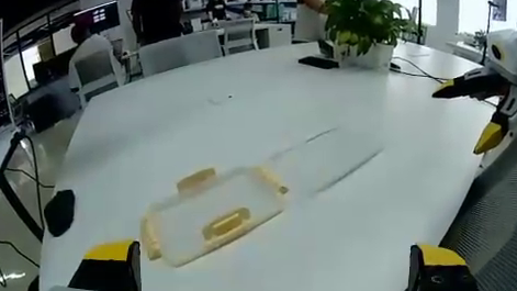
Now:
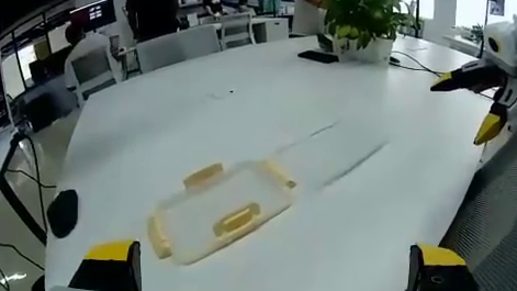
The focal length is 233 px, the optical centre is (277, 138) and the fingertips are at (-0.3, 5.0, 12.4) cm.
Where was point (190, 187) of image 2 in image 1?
[183, 190]
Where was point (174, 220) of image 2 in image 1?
[167, 223]
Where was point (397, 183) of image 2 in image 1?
[394, 190]
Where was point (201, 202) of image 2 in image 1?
[194, 206]
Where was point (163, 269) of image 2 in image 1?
[158, 270]
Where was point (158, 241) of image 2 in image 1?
[149, 242]
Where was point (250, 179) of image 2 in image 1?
[244, 184]
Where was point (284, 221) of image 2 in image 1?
[277, 226]
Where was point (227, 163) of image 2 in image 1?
[220, 168]
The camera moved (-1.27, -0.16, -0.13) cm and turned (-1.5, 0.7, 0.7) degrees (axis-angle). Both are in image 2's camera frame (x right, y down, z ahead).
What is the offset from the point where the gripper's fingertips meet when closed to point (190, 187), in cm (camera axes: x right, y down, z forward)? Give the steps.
In image 1: (183, 190)
Lens distortion: small
With the camera's turn undone = (183, 190) rotated by (1.5, -0.7, -0.7) degrees = (181, 185)
Parallax in x = 181 - 190 = -9 px, too small to triangulate
Estimated depth ≈ 30.2 cm
Right of the camera ≈ -12.1 cm
Down from the camera ≈ 6.7 cm
Offset = (right, down, depth) - fingertips = (-12.1, 6.7, 30.2) - (-0.3, 5.0, 12.4) = (-11.8, 1.7, 17.8) cm
If I closed now, would that point be between the fingertips? no
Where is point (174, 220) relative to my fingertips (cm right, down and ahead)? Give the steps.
In image 1: (167, 223)
Lens distortion: too large to triangulate
Estimated depth ≈ 27.1 cm
Right of the camera ≈ -13.6 cm
Down from the camera ≈ 10.8 cm
Offset = (right, down, depth) - fingertips = (-13.6, 10.8, 27.1) - (-0.3, 5.0, 12.4) = (-13.3, 5.8, 14.7) cm
If I closed now, would that point be between the fingertips? no
